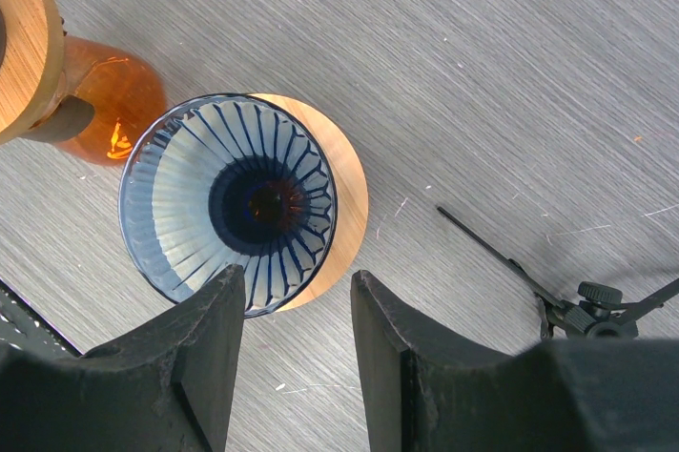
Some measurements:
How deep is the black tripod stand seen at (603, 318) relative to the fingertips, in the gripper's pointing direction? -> 0.030 metres
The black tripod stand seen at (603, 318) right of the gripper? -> Yep
